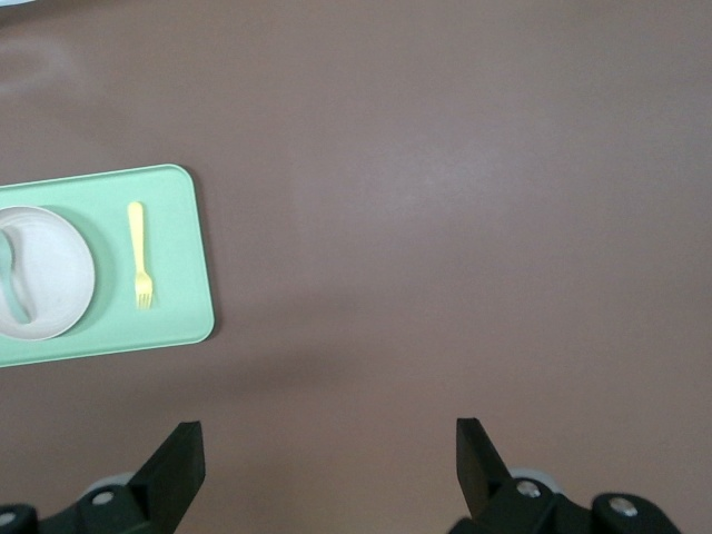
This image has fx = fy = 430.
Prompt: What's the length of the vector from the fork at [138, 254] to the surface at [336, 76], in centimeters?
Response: Looks like 39.0 centimeters.

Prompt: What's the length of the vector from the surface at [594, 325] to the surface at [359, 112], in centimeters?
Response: Looks like 47.0 centimeters.

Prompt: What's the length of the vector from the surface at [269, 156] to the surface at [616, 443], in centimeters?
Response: Looks like 68.3 centimeters.

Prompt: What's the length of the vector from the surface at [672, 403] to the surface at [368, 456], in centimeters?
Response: Looks like 47.2 centimeters.

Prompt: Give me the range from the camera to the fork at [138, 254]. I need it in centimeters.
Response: Approximately 63.5 centimeters.

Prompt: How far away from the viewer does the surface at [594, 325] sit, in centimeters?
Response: Roughly 64.3 centimeters.

